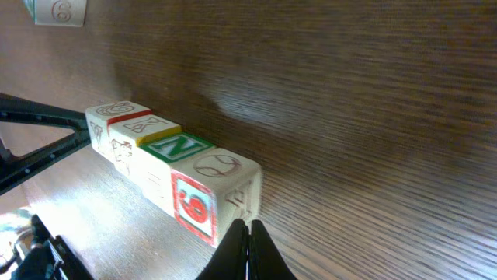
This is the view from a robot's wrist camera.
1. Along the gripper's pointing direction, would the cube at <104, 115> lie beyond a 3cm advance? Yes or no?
yes
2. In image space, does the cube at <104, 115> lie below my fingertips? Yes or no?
No.
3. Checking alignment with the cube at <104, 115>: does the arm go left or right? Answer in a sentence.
To bring the tool in line with the cube at <104, 115>, nudge it left.
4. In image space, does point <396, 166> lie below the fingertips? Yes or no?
No.
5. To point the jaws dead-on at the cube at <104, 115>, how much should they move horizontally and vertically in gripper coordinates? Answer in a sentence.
Aligning the claw with the cube at <104, 115> in gripper coordinates takes 8.6cm left and 2.1cm up.
